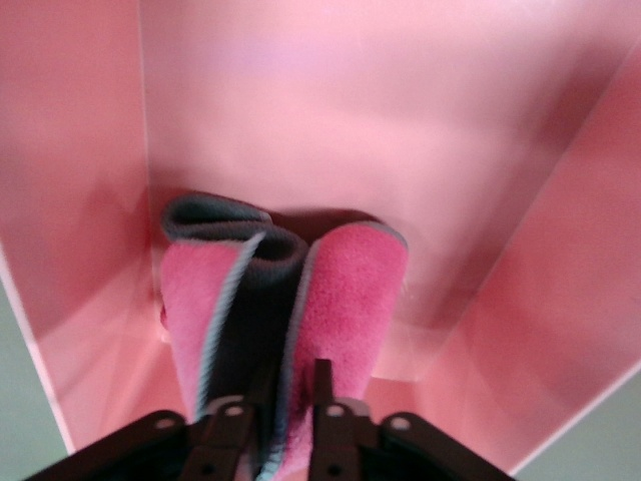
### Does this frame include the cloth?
Yes.

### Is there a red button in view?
No.

